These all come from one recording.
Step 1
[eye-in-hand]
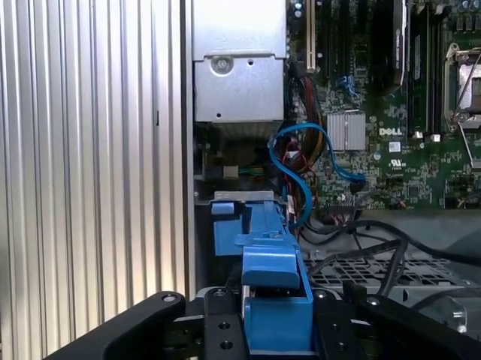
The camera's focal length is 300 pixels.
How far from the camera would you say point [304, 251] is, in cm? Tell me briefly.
Point [304, 251] sits 36.7 centimeters from the camera.
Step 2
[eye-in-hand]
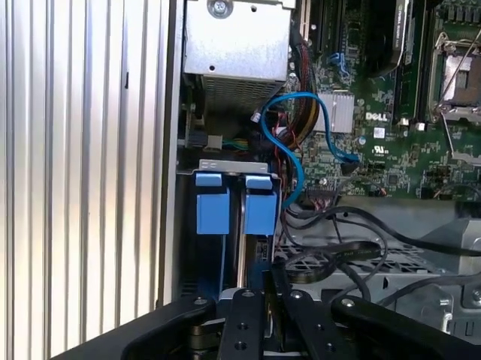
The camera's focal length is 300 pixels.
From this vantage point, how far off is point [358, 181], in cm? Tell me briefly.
The distance between the lens and point [358, 181] is 34.0 centimeters.
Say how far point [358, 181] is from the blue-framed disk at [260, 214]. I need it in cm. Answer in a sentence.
Measured point to point, point [358, 181] and the blue-framed disk at [260, 214] are 19.3 centimeters apart.
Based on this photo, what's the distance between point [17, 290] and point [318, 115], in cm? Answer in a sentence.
Measured in 3D, the distance from point [17, 290] to point [318, 115] is 36.4 centimeters.
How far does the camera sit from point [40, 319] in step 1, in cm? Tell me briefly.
The depth of point [40, 319] in step 1 is 37.9 centimeters.
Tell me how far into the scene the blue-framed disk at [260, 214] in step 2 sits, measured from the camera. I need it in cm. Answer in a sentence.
In camera coordinates, the blue-framed disk at [260, 214] in step 2 has a depth of 19.3 centimeters.
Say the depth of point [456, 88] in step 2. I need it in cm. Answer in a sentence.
Measured from the camera, point [456, 88] in step 2 is 34.0 centimeters away.
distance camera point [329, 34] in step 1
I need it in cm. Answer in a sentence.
As far as I can tell, point [329, 34] in step 1 is 33.8 centimeters from the camera.
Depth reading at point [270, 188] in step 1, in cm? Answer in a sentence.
The estimated depth of point [270, 188] in step 1 from the camera is 31.3 centimeters.
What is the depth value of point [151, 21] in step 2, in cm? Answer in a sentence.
The z-distance from the camera to point [151, 21] in step 2 is 32.0 centimeters.
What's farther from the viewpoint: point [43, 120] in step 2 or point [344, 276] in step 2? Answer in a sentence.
Between point [43, 120] in step 2 and point [344, 276] in step 2, the greater distance from the camera belongs to point [43, 120] in step 2.
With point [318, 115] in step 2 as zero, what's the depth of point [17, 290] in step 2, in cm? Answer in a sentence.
Relative to point [318, 115] in step 2, point [17, 290] in step 2 is further back by 5.5 centimeters.
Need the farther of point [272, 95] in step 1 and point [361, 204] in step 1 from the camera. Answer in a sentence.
Of point [272, 95] in step 1 and point [361, 204] in step 1, the more remote from the camera is point [361, 204] in step 1.
